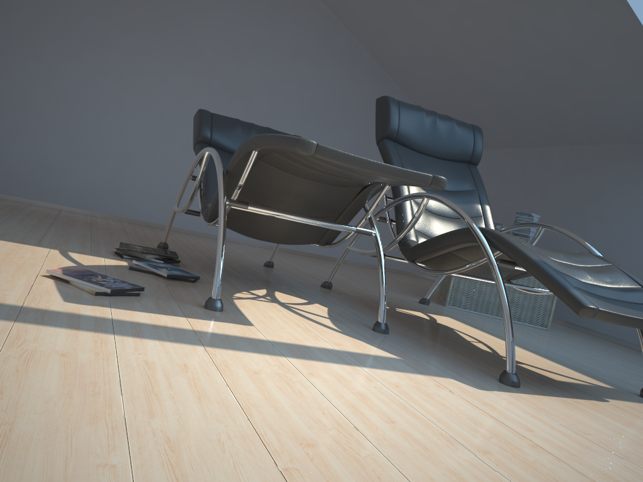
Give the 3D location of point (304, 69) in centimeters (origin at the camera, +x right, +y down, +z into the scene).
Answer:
(-17, -171, 556)

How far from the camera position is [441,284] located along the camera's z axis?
4.62m

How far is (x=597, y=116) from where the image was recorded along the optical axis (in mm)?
4283

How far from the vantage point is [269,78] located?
214 inches

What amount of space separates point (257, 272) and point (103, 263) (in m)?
1.12

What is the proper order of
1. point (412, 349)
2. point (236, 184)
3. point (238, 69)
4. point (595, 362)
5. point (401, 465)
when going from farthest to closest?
point (238, 69) → point (595, 362) → point (236, 184) → point (412, 349) → point (401, 465)

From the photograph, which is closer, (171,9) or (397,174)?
(397,174)

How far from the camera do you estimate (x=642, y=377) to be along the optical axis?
9.23ft

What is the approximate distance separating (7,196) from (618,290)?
15.2ft

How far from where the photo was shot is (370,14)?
517cm

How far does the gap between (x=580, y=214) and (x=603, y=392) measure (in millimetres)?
2702

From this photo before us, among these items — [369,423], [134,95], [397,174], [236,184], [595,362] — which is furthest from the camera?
[134,95]

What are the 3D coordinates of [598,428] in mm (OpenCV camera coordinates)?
(835, 568, 1682)

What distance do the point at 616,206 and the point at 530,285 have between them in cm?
105

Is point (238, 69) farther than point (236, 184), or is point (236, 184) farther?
point (238, 69)

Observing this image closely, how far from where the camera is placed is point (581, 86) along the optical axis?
13.5 feet

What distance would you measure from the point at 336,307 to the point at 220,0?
3604 millimetres

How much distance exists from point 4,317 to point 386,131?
2.35 metres

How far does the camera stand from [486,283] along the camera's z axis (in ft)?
13.1

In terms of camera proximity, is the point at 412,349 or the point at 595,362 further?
the point at 595,362

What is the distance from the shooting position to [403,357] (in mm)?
2070

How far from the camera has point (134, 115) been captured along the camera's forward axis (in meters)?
5.02

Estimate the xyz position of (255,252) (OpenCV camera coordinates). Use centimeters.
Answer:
(-59, 10, 497)
